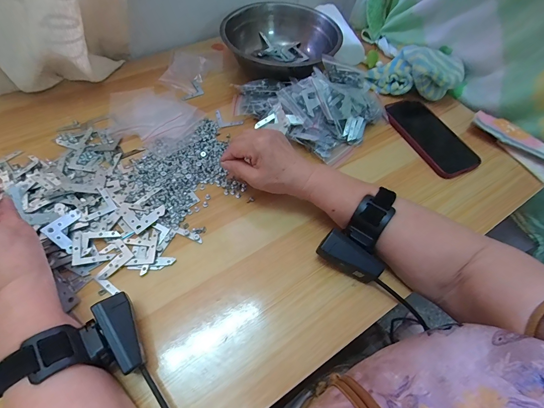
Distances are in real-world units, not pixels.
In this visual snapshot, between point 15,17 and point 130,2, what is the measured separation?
187 millimetres

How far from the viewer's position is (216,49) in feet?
1.905

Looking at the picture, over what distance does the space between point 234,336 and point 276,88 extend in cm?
38.5

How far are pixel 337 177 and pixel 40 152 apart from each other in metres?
0.425

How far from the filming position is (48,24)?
372 mm

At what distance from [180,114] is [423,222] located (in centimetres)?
37.2

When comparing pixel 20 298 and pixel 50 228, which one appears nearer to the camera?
pixel 20 298

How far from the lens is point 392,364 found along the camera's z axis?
0.203 metres

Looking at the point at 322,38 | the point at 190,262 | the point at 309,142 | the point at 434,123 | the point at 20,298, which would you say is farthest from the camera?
the point at 322,38

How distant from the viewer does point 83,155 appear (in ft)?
1.350

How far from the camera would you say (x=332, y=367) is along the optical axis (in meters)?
0.341

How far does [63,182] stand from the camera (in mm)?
377

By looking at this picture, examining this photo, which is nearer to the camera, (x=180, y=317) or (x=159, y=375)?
(x=159, y=375)

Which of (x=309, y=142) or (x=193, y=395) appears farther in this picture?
(x=309, y=142)

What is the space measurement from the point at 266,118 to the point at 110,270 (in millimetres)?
302

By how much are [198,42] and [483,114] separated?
1.829 feet

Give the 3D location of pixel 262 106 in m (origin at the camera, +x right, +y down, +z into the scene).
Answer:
(-0.015, -0.159, 0.466)

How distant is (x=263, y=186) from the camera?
13.30 inches

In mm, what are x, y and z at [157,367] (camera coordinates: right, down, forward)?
(-108, 155, 269)

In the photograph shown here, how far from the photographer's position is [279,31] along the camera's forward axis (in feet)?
1.930

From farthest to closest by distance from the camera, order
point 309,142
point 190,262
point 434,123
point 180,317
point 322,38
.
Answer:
point 322,38 → point 434,123 → point 309,142 → point 190,262 → point 180,317

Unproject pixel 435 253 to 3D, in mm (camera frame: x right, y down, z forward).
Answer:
(169, 51, 295)

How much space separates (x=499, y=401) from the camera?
0.163 m
